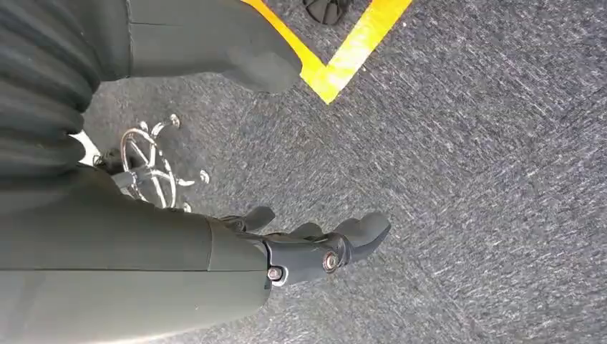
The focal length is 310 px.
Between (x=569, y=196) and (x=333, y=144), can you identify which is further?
(x=333, y=144)

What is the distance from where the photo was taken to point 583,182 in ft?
1.57

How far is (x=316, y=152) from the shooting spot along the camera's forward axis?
0.73 m

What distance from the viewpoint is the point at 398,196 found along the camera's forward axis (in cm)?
65.8

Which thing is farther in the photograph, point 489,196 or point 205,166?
point 205,166

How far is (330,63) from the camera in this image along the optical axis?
642 millimetres

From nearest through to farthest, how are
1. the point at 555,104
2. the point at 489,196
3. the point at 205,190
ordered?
the point at 555,104 → the point at 489,196 → the point at 205,190

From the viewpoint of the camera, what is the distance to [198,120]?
93.8 cm

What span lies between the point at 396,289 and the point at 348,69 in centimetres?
51.8

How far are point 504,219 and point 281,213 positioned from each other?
1.734 feet

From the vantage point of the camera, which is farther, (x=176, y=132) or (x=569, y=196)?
(x=176, y=132)

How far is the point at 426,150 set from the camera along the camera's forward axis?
59.3 cm

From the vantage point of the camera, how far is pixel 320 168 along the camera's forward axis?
2.447ft

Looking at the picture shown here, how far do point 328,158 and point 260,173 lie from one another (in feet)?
0.76

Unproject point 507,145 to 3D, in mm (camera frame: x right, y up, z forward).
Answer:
(342, 49, 517)

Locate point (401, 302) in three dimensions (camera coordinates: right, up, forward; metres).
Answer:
(0.238, -0.312, 0.748)

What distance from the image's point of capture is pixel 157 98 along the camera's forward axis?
101.3cm

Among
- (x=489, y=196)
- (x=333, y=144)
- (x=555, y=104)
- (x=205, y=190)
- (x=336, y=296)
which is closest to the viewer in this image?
(x=555, y=104)

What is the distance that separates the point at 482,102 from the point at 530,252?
0.937ft

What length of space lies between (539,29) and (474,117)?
15.0 cm

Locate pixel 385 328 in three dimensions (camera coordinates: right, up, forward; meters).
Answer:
(0.213, -0.404, 0.804)

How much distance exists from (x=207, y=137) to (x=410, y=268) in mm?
667

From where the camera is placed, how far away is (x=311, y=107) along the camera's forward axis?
70.3 cm
